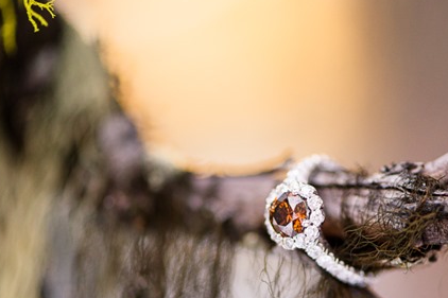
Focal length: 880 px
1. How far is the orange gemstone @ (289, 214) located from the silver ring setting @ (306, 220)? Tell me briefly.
About 0.3cm.
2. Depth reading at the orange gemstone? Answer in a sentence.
It's about 13.2cm away.
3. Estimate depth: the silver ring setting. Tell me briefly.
13.0cm from the camera.
